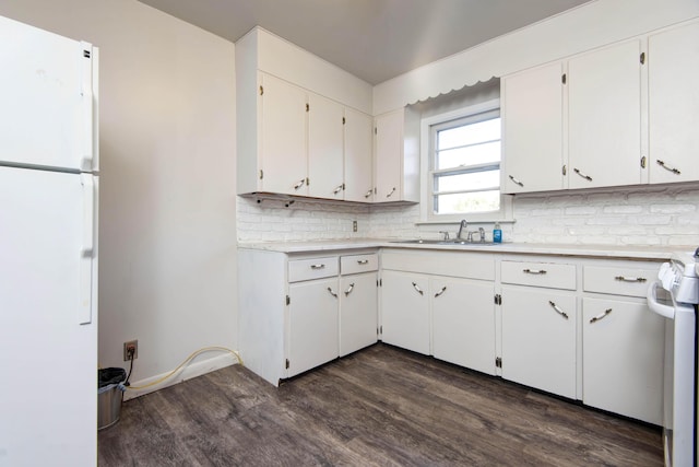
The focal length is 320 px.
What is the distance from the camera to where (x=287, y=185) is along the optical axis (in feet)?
8.29

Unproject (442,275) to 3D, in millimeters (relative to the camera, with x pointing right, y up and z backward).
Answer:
(711, -316, -2428)

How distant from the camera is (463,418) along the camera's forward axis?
176 cm

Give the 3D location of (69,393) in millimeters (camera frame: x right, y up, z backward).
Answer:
(-1046, -595, -1189)

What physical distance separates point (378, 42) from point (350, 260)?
1.75 meters

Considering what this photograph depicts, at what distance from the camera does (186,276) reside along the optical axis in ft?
7.47

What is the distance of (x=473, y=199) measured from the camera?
2957 mm

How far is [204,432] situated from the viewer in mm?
1663

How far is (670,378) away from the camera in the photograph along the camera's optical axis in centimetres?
127

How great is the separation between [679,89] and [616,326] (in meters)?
1.39

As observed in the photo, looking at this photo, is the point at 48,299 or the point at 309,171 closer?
the point at 48,299

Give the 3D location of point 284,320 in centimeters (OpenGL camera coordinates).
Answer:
(-43, -58, -213)

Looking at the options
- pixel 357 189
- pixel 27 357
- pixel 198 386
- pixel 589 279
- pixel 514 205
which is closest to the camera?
pixel 27 357

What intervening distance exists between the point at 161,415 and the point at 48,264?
1135mm

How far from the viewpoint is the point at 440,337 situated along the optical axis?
2.45 meters

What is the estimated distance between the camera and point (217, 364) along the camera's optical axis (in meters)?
2.41

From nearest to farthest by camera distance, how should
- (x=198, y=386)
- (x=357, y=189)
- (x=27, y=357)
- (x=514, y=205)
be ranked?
1. (x=27, y=357)
2. (x=198, y=386)
3. (x=514, y=205)
4. (x=357, y=189)

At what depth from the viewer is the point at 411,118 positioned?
316 cm

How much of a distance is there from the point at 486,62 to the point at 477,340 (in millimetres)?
2122

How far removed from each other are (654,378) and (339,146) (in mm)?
2622

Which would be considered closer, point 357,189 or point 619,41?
point 619,41

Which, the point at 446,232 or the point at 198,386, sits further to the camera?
the point at 446,232

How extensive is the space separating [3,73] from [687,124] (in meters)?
3.14
